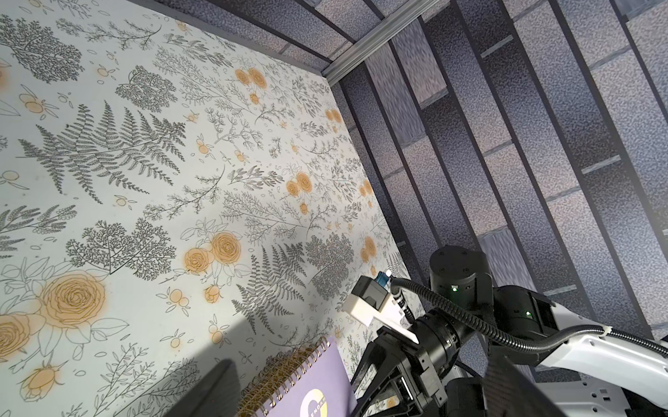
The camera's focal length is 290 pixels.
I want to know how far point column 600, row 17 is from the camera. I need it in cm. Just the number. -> 54.9
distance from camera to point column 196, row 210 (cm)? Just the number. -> 37.2
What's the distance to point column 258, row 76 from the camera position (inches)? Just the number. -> 22.4
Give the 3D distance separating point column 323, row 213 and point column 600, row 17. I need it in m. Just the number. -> 0.685
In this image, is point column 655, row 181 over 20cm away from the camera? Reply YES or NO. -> YES
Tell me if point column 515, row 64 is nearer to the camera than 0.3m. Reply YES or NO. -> NO
